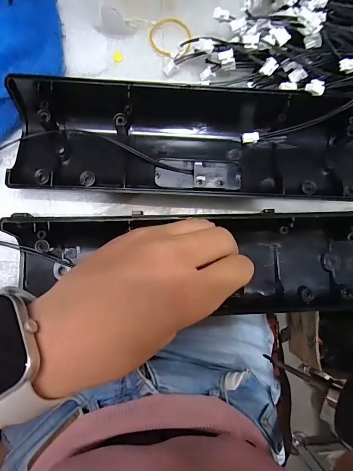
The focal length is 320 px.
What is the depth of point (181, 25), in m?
0.232
